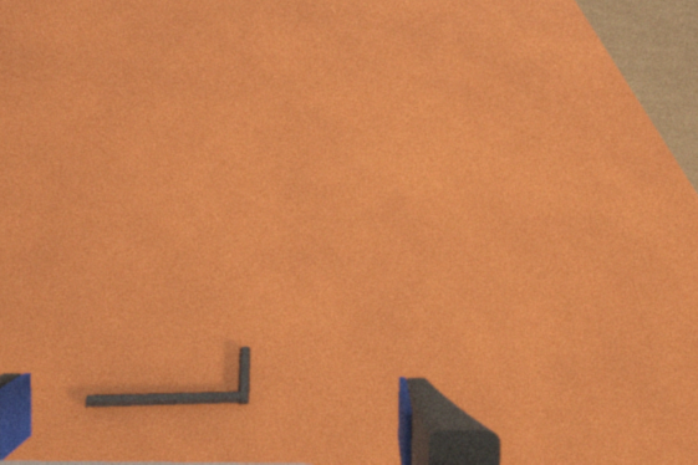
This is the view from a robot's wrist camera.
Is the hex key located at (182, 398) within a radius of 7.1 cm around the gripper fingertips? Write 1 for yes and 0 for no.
0
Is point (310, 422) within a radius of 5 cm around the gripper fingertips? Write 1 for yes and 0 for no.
0
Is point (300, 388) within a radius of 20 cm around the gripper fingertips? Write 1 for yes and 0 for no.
1
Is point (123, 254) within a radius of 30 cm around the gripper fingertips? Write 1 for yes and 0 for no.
1
